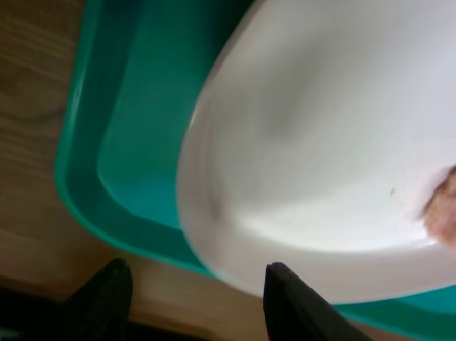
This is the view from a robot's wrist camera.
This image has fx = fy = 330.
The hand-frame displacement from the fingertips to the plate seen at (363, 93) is 61 mm to the right, 40 mm up and 49 mm forward.
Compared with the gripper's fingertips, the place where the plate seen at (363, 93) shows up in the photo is higher.
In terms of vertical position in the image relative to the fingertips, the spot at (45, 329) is further down.
